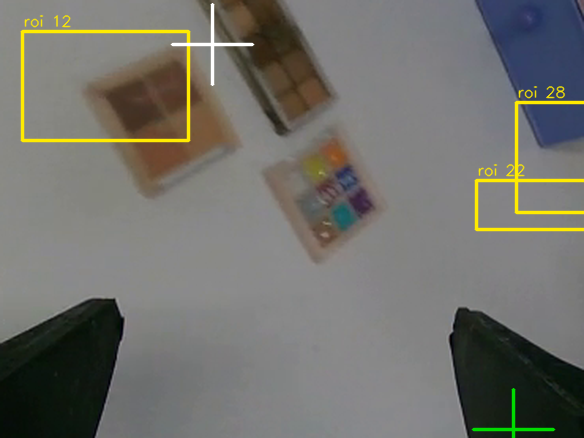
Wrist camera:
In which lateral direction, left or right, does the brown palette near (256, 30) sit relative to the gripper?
left
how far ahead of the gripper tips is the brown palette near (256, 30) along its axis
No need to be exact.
approx. 11 inches
